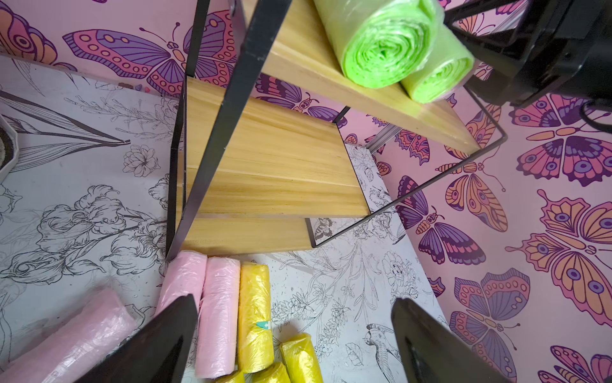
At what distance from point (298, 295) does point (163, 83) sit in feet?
1.711

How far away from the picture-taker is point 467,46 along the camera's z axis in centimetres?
18.7

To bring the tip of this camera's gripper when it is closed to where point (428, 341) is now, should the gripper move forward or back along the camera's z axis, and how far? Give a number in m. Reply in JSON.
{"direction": "back", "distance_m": 0.017}

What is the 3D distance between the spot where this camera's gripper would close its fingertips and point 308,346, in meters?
0.309

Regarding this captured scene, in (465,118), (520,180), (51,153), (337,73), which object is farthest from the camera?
(465,118)

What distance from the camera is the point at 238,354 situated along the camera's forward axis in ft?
1.003

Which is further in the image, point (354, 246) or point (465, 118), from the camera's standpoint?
point (465, 118)

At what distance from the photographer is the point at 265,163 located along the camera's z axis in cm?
30.0

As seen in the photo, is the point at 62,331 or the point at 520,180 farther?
the point at 520,180

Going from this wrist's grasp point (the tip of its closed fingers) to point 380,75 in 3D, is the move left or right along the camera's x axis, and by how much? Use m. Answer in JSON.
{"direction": "right", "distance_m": 0.054}

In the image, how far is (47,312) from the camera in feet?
0.820

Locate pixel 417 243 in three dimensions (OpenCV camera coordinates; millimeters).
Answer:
(426, 183, 751)

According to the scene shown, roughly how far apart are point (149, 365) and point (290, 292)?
37.5 centimetres

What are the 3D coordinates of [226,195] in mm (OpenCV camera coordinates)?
(-79, 9, 246)

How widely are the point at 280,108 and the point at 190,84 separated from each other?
14.5cm

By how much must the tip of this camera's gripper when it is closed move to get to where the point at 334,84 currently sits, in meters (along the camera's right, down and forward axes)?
(0.022, -0.107, 0.030)

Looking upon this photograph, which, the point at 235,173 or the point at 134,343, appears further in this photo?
the point at 235,173

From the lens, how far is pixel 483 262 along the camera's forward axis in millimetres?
600

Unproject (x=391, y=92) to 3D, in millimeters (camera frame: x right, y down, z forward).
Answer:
(75, -70, 167)

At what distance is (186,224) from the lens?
213 mm

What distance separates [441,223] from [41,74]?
1009 millimetres

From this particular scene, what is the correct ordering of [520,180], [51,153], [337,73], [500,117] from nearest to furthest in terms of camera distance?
[337,73] → [51,153] → [520,180] → [500,117]

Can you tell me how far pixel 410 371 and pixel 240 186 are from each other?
221 millimetres

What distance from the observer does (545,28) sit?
150 millimetres

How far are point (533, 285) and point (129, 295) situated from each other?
84.0cm

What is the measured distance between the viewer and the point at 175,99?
0.499m

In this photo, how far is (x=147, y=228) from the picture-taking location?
1.126ft
